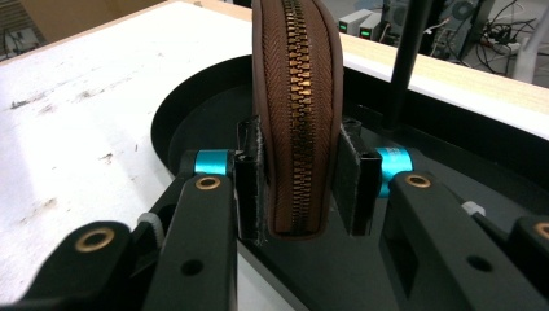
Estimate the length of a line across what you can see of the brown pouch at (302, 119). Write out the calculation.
Physical size ≈ 2.6 cm
Edge pixels: (260, 119), (339, 119)
Size in the image = 339 - 260 = 79 px
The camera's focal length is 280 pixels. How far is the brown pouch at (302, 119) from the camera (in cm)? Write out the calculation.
Depth = focal length * physical size / size in the image = 280 * 2.6 / 79 = 9.2 cm
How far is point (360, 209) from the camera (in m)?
0.09
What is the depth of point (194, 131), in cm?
23.6
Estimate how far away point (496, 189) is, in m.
0.17
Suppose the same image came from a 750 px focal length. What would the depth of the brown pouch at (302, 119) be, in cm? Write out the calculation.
Depth = focal length * physical size / size in the image = 750 * 2.6 / 79 = 24.7 cm
